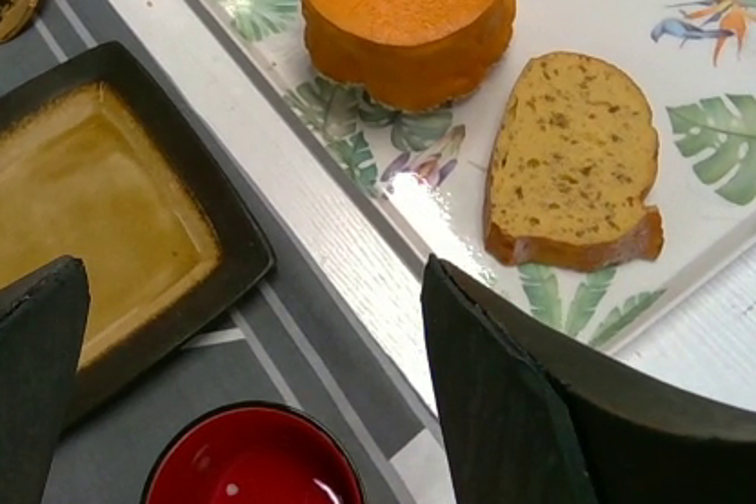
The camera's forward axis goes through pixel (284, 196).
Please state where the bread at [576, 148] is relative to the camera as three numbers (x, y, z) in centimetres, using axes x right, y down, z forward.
(15.1, -2.5, 36.5)
